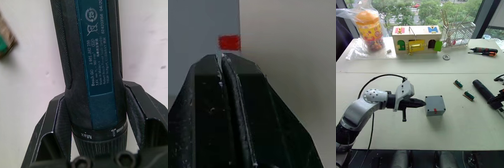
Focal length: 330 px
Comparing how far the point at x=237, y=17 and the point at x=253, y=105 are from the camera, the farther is the point at x=237, y=17.
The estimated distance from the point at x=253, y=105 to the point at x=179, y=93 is 0.7 inches.
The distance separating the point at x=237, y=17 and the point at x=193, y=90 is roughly 4.1 inches.
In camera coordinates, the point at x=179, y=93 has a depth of 2.9 inches.
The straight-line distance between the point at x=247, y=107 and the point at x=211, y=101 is 0.3 inches.
